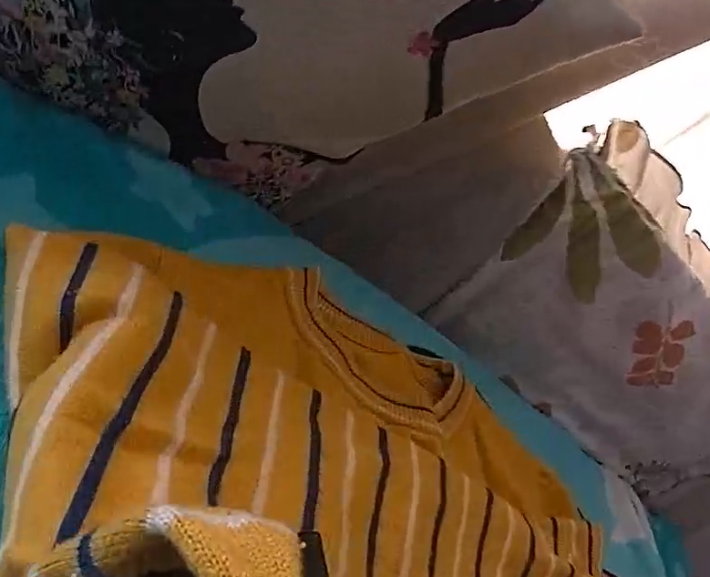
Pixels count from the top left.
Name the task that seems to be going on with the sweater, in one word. Folding
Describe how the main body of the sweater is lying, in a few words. Laid out, mostly flat
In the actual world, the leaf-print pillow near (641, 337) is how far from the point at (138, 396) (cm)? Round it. approx. 39cm
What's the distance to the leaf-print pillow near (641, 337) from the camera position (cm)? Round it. approx. 41cm
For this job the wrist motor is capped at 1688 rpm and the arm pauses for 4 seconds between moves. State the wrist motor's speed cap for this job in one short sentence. The wrist motor is capped at 1688 rpm.
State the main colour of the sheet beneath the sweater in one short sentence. The sheet is teal blue.
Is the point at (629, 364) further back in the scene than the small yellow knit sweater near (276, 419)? yes
